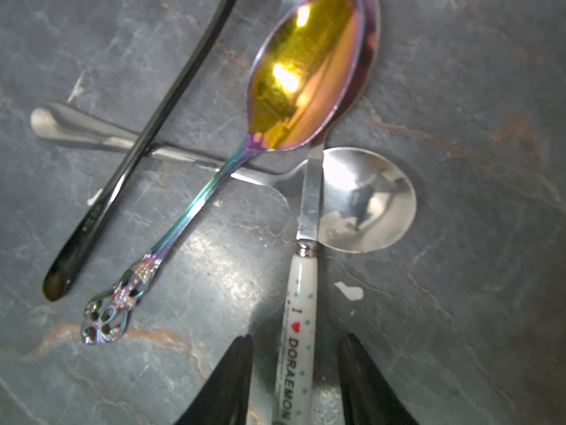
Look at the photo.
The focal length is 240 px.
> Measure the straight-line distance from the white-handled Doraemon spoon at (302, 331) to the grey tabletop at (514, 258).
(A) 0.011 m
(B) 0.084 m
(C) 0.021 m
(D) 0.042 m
B
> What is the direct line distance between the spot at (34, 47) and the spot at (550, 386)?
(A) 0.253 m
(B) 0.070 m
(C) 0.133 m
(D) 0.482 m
A
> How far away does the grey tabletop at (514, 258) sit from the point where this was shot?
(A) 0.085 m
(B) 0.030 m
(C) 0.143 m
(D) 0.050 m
A
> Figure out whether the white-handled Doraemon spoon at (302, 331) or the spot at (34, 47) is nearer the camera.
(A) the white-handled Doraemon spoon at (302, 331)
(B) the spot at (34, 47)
A
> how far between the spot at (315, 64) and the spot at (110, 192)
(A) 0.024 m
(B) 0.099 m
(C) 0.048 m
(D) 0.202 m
B
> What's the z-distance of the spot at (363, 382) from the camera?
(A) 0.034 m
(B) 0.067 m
B
